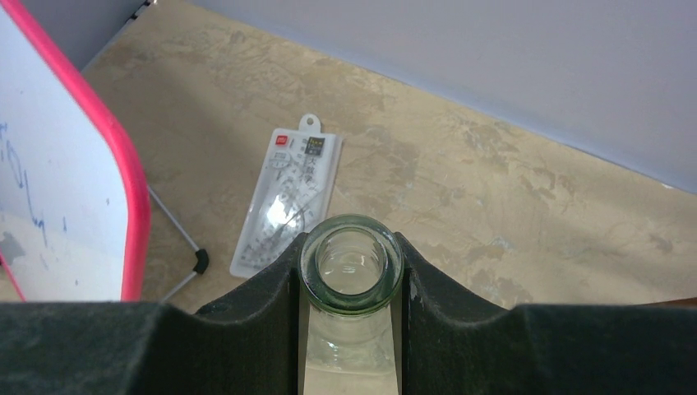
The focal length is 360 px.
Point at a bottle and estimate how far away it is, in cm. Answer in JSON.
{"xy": [352, 267], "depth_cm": 10.9}
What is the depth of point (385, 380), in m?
0.323
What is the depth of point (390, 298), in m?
0.109
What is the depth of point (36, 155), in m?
0.172
